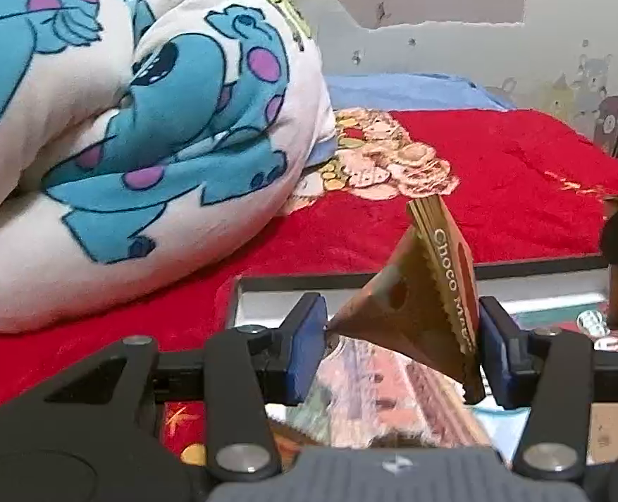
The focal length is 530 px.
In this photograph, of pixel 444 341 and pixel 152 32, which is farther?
pixel 152 32

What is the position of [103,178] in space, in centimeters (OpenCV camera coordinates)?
(-17.4, -5.5, 41.6)

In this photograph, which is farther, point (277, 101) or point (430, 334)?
point (277, 101)

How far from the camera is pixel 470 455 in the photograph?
62 millimetres

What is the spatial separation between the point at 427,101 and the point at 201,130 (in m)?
0.60

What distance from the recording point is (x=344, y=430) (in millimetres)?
318

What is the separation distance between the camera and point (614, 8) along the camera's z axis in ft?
4.30

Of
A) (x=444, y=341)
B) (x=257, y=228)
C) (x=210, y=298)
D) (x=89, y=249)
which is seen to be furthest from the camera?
(x=257, y=228)

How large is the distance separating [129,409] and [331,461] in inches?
1.31

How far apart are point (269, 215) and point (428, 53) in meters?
0.96

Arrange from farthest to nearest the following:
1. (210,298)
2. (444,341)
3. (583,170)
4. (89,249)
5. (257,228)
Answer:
1. (583,170)
2. (257,228)
3. (210,298)
4. (89,249)
5. (444,341)

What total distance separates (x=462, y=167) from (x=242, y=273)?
0.33 metres

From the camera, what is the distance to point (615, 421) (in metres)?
0.29

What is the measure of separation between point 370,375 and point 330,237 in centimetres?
19.2

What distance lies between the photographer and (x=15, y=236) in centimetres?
38.4

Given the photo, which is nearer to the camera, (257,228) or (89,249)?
(89,249)

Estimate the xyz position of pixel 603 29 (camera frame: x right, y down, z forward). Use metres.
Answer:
(0.903, -0.678, 1.334)

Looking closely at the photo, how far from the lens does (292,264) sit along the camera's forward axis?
0.48m

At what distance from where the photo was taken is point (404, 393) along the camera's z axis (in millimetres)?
340

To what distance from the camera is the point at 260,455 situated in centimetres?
6.7

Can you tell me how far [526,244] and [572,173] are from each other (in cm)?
20.7

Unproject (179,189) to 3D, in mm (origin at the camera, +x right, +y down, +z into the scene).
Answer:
(-108, -48, 422)

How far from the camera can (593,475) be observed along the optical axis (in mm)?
57
